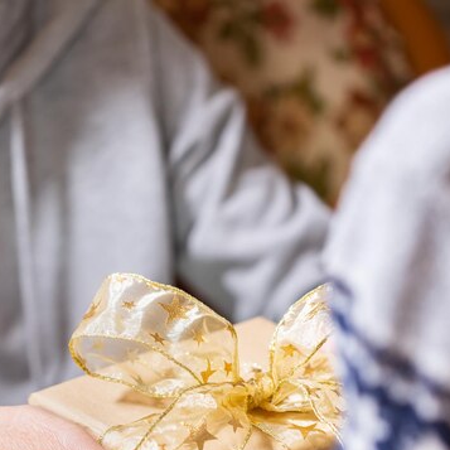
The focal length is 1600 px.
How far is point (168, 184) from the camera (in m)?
1.33
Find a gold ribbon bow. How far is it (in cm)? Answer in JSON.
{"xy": [190, 417], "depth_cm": 92.7}
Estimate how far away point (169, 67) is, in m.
1.32
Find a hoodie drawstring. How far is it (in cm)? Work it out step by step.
Position in the image: (25, 246)
Endpoints: (15, 102), (35, 387)
Size in pixels = √((35 − 15)² + (387 − 102)²) = 286 px
Actual size ≈ 22.7 cm
Distance from the camera = focal length × actual size ÷ size in pixels = 1600 × 22.7 ÷ 286 = 127.0 cm
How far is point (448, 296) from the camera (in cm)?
67.1
